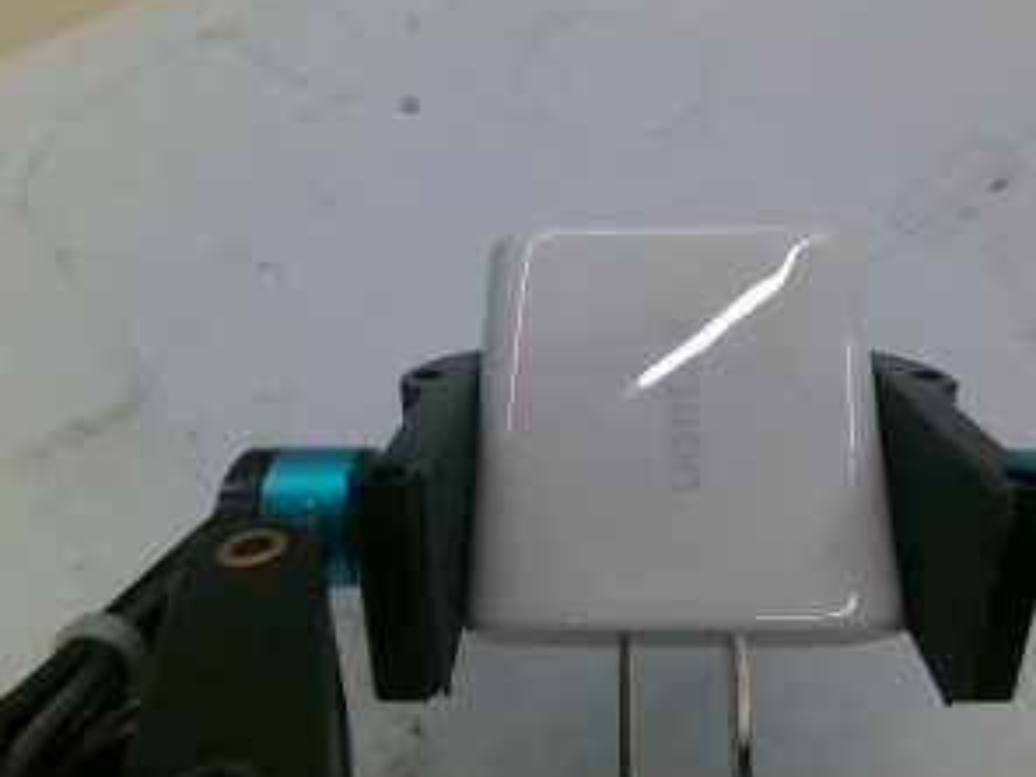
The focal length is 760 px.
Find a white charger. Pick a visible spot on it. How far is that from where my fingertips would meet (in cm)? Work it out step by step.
Where the fingertips would meet: pixel (667, 452), depth ≈ 11.4 cm
White charger: pixel (680, 512), depth ≈ 8.4 cm
Forward = object depth - fingertip depth = 8.4 - 11.4 = -3.0 cm
Right of the fingertips ≈ -0.1 cm
Down from the fingertips ≈ 0.5 cm
Straight-line distance = sqrt(forward^2 + right^2 + down^2) = sqrt((-3.0)^2 + (-0.1)^2 + 0.5^2) = 3.0 cm
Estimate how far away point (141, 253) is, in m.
0.172
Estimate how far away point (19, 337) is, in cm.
16.4
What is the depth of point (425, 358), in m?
0.159
